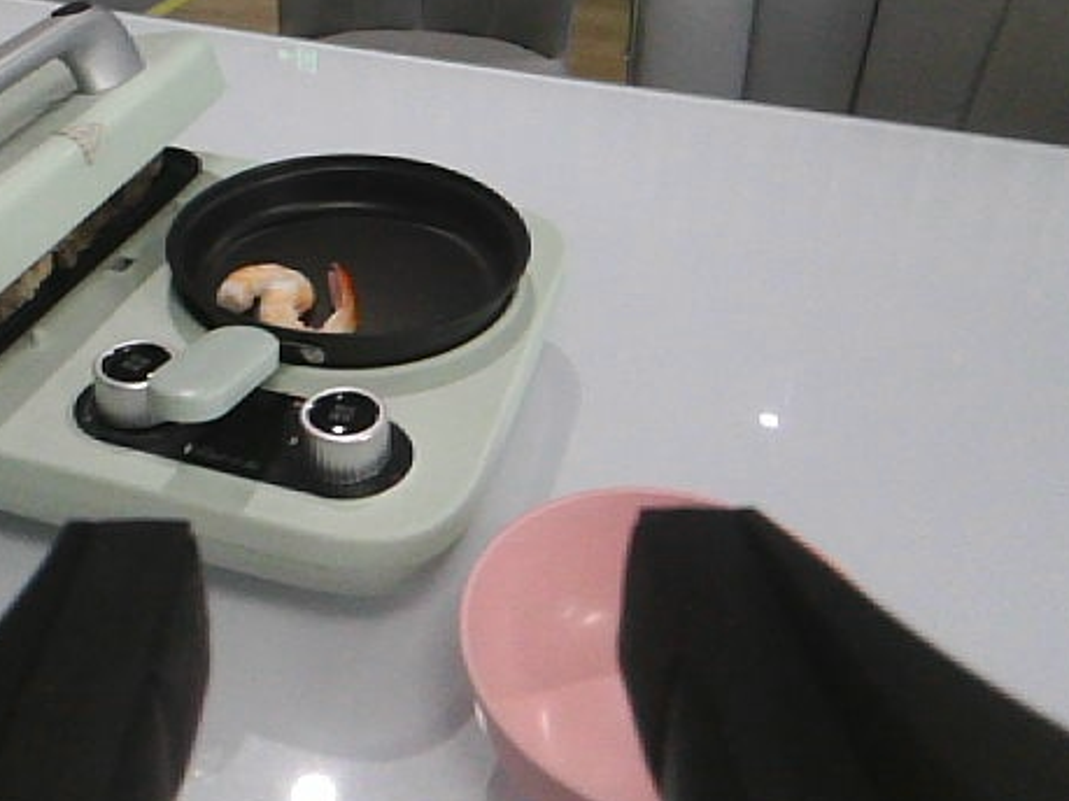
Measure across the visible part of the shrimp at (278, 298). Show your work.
Actual size ≈ 5.9 cm
Edge pixels: (217, 298), (355, 298)
Size in pixels = 355 − 217 = 138 px
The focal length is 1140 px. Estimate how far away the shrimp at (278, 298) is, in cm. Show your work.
Distance = focal length × actual size ÷ size in pixels = 1140 × 5.9 ÷ 138 = 48.7 cm
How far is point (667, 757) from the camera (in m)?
0.094
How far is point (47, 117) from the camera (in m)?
0.492
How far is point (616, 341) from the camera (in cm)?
58.6
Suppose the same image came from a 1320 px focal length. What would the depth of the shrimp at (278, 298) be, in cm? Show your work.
Distance = focal length × actual size ÷ size in pixels = 1320 × 5.9 ÷ 138 = 56.4 cm
